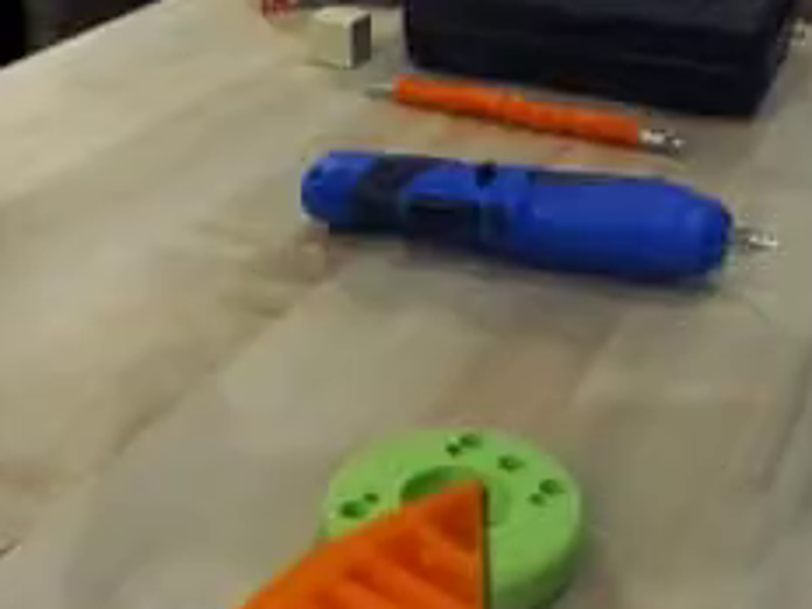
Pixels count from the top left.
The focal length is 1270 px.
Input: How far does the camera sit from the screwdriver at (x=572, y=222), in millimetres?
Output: The screwdriver at (x=572, y=222) has a depth from the camera of 582 mm.
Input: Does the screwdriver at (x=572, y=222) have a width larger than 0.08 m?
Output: No
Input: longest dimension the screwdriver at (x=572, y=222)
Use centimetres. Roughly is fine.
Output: The length of the screwdriver at (x=572, y=222) is about 24 cm.
